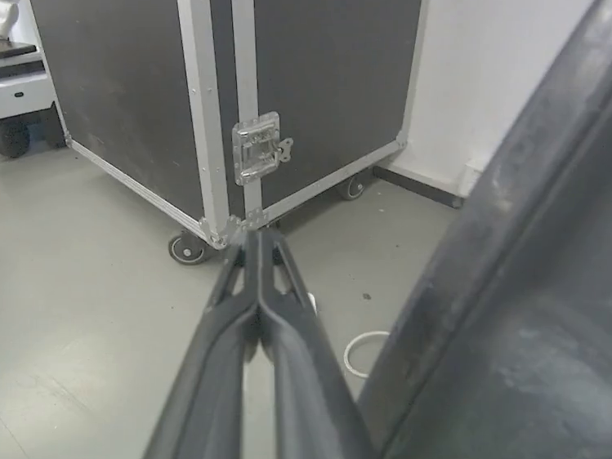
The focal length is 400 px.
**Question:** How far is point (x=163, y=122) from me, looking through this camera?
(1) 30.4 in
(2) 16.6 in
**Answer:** (1)

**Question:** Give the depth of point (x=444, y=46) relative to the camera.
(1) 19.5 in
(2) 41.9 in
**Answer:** (2)

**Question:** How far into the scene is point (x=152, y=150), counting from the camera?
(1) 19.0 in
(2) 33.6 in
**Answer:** (2)

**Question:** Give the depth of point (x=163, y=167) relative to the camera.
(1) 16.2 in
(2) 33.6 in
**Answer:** (2)

